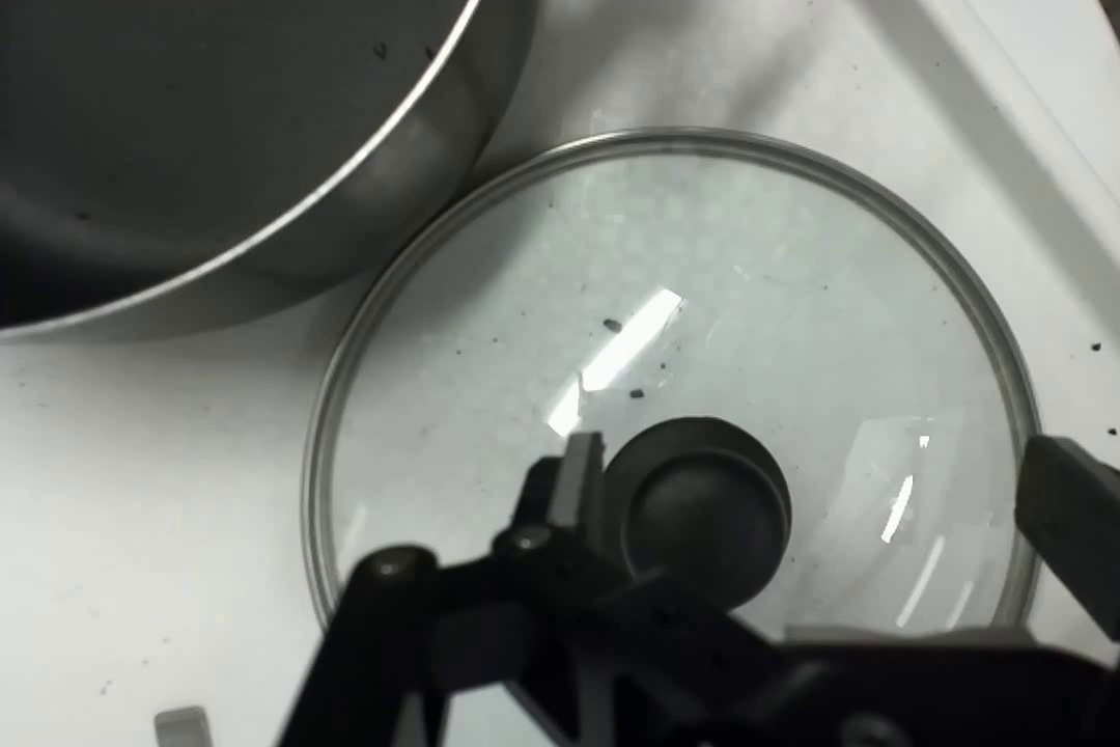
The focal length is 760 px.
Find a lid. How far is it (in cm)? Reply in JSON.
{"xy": [684, 278], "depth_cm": 27.0}
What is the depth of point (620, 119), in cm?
27.0
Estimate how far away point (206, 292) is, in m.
0.185
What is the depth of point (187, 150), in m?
0.268
